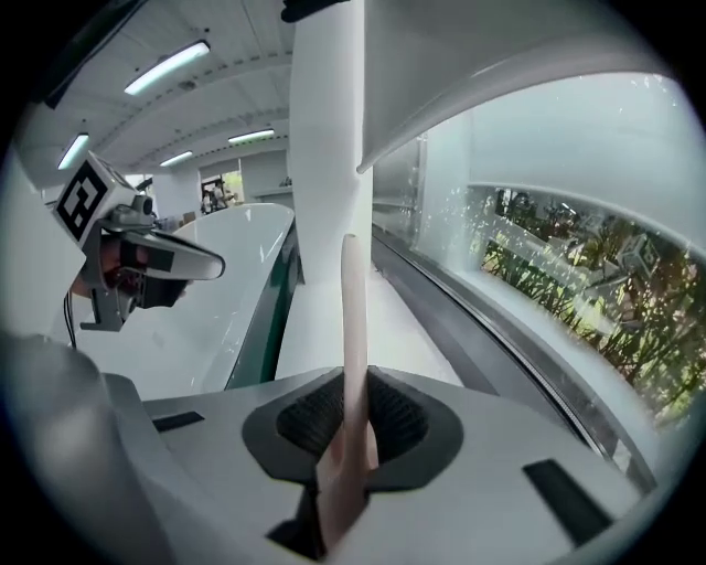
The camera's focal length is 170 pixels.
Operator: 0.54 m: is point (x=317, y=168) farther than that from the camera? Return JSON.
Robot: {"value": false}
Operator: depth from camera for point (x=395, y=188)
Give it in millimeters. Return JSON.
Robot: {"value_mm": 790}
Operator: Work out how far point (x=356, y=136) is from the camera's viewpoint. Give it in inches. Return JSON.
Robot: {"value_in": 13.2}
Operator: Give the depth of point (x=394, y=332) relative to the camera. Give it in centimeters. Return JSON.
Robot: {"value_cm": 33.0}
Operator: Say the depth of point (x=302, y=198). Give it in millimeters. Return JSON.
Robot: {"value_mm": 392}
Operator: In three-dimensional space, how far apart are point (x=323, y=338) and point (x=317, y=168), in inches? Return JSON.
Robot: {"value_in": 15.8}
